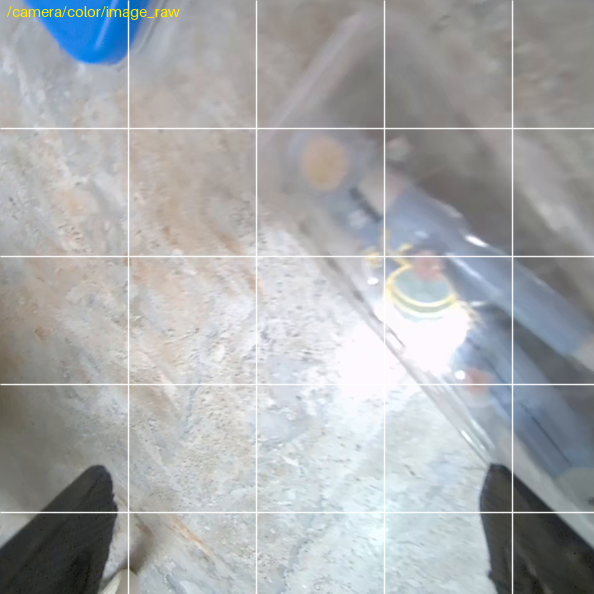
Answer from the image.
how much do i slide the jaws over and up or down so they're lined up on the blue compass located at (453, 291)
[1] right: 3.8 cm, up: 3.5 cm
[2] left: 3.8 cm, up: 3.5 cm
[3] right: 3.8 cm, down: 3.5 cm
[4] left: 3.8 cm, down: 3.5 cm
[1] right: 3.8 cm, up: 3.5 cm
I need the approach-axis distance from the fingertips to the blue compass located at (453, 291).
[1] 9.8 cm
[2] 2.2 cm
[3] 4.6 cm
[2] 2.2 cm
